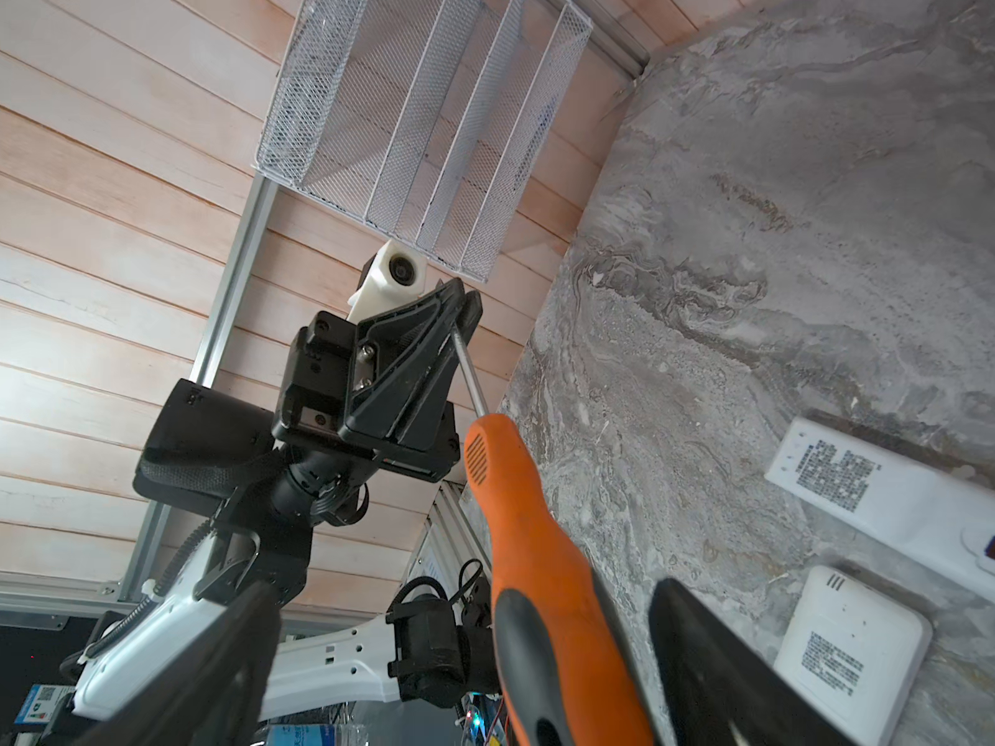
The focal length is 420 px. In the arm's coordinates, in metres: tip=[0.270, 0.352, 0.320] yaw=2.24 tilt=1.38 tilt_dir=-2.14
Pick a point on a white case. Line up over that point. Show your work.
White case: pixel (856, 643)
Spot straight below the gripper: (966, 683)
Offset right in the image: about -0.031 m
Offset up in the image: about 0.019 m
Image right, in the arm's axes = (cos(yaw), sin(yaw)) = (cos(2.24), sin(2.24)) = (-0.620, 0.784)
Image up, in the arm's axes = (-sin(yaw), cos(yaw)) = (-0.784, -0.620)
Move = offset right * image right + offset up * image up = -0.031 * (-0.620, 0.784) + 0.019 * (-0.784, -0.620) = (0.004, -0.036) m
New position = tip + move = (0.270, 0.352) + (0.004, -0.036) = (0.274, 0.316) m
Distance to move = sqrt(0.004^2 + (-0.036)^2) = 0.036 m
Lined up already (within 0.02 m)? 0.036 >= 0.02, so no
